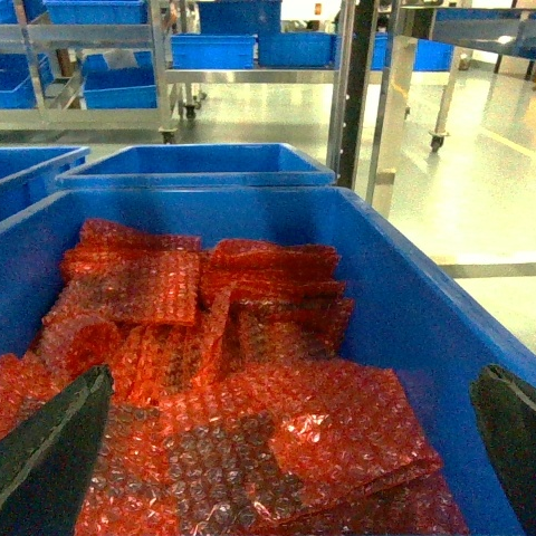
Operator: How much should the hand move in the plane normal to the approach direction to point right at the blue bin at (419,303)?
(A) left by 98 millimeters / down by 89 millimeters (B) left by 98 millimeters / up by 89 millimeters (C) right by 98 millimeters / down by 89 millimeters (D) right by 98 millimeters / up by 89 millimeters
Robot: C
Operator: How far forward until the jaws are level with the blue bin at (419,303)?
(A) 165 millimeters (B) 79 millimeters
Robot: A
